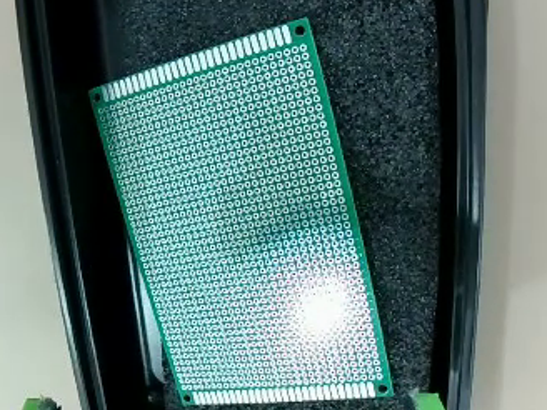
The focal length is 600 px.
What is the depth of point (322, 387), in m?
0.197
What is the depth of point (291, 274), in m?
0.190
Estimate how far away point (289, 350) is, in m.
0.198
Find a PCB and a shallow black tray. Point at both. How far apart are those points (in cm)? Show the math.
PCB: at (239, 217), depth ≈ 19.1 cm
Shallow black tray: at (45, 132), depth ≈ 18.8 cm
Difference in the image plane ≈ 6.9 cm
Depth difference = 19.1 - 18.8 = 0.3 cm
Straight-line distance = sqrt(difference in the image plane^2 + depth difference^2) = sqrt(6.9^2 + 0.3^2) = 6.9 cm
